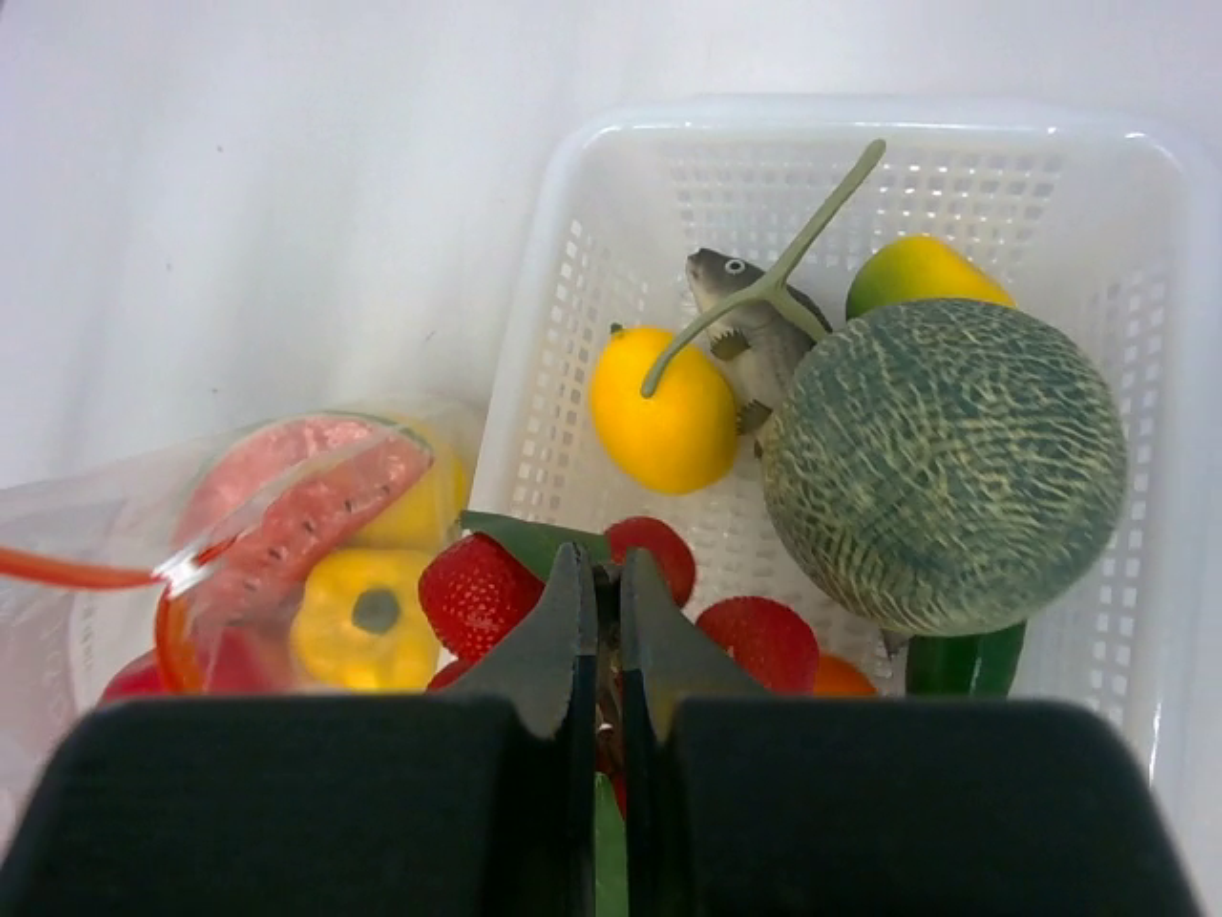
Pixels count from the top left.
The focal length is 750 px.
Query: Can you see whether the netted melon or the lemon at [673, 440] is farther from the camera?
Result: The lemon.
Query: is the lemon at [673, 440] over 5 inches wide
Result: No.
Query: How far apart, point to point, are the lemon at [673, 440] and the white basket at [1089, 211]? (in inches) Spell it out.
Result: Eight inches.
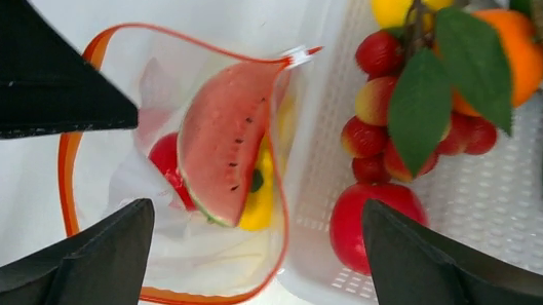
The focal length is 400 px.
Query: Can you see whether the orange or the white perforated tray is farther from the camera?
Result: The white perforated tray.
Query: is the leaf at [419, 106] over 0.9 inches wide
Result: Yes.
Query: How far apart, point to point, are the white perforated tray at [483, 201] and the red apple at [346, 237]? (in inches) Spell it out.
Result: Five inches.
